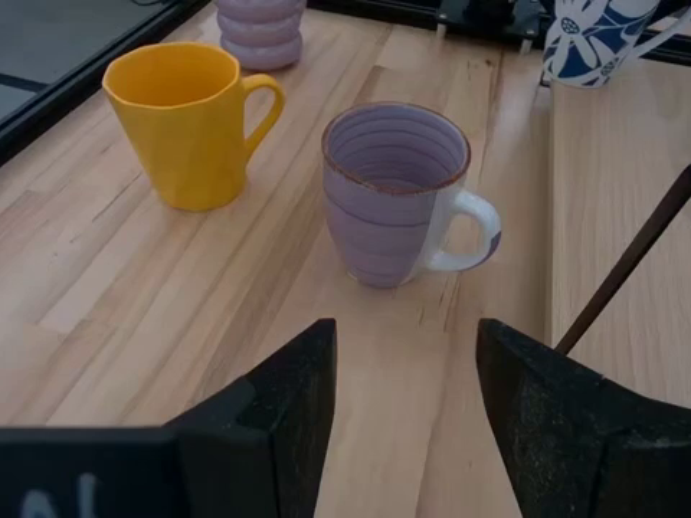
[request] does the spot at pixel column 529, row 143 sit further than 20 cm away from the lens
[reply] Yes
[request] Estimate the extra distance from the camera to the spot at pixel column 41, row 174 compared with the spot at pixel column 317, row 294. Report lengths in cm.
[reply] Roughly 7.1 cm farther from the camera.
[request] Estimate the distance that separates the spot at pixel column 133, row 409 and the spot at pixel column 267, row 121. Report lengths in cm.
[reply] About 22.8 cm apart.
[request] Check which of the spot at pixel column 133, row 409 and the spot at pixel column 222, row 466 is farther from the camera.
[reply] Probably the spot at pixel column 133, row 409.
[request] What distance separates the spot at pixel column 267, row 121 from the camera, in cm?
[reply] 37.4 cm, roughly.
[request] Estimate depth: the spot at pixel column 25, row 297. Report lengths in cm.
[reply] 31.8 cm.
